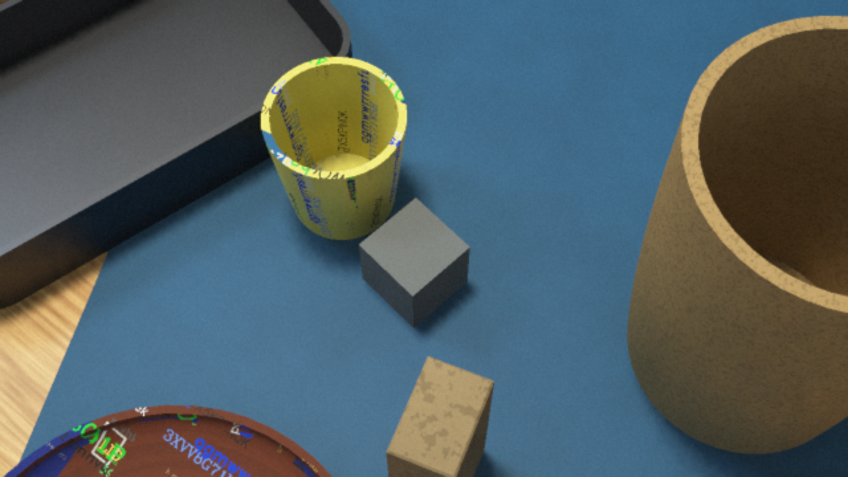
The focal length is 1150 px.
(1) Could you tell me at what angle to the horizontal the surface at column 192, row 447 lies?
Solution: 20°
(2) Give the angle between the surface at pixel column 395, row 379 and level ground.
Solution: 0°
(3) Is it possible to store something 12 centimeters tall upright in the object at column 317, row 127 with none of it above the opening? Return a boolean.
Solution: false
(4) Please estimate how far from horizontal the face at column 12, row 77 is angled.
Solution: 0°
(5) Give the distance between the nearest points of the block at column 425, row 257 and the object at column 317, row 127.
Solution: 1 centimeter
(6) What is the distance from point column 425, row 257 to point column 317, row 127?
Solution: 8 centimeters
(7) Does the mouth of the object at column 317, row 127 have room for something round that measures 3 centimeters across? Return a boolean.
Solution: true
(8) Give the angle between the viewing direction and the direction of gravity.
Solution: 28°
